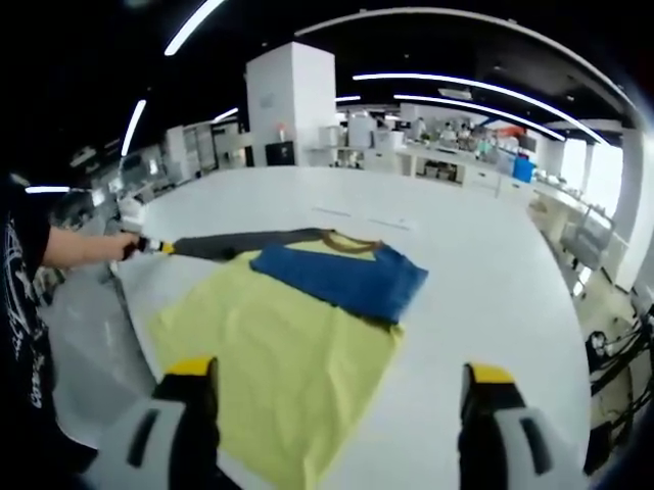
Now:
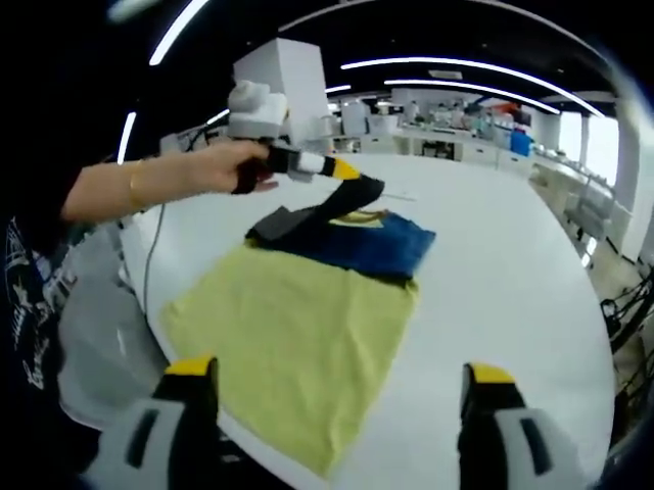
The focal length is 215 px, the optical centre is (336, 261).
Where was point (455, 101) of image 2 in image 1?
[462, 121]
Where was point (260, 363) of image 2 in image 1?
[241, 393]
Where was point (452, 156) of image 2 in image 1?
[454, 177]
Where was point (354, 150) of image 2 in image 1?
[356, 163]
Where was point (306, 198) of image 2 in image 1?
[301, 217]
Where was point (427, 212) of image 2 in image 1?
[422, 246]
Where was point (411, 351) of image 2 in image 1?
[387, 397]
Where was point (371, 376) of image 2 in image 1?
[346, 417]
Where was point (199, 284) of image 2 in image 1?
[187, 299]
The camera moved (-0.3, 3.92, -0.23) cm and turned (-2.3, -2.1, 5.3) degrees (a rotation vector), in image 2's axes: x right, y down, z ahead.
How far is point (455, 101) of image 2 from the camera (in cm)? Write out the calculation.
In image 1: (462, 121)
Lens distortion: too large to triangulate
Estimated depth ≈ 402.3 cm
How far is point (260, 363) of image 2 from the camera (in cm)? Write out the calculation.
In image 1: (241, 393)
Lens distortion: too large to triangulate
Estimated depth ≈ 21.0 cm
